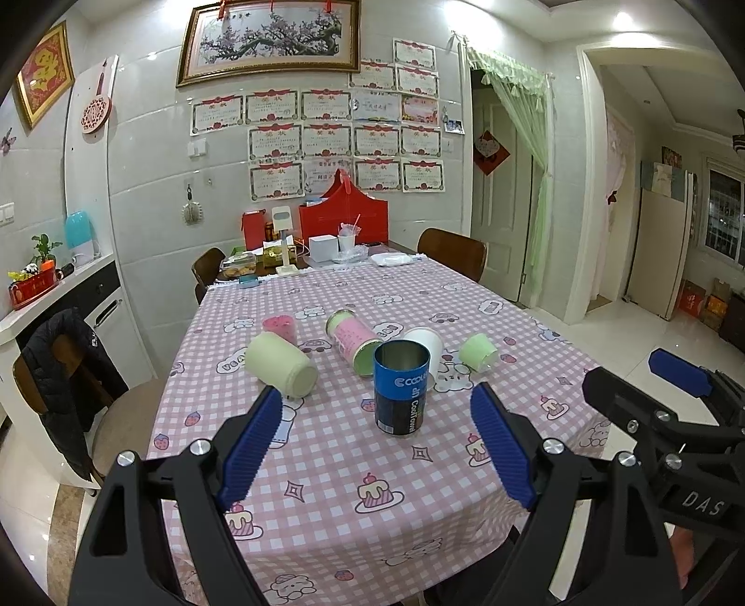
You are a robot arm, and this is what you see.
Hey, how wide's the light green cup seen at column 479, row 354?
a. 2 inches b. 8 inches c. 4 inches
a
Work out how far the pink-labelled can seen at column 358, row 344 is from the blue can seen at column 402, row 413.
a. 10 inches b. 2 inches c. 6 inches d. 3 inches
c
Would the blue can seen at column 402, row 413 go between two walls 1 inch apart?
a. No b. Yes
a
For this image, determine the depth of the light green cup seen at column 479, row 354.
a. 30 inches b. 17 inches
b
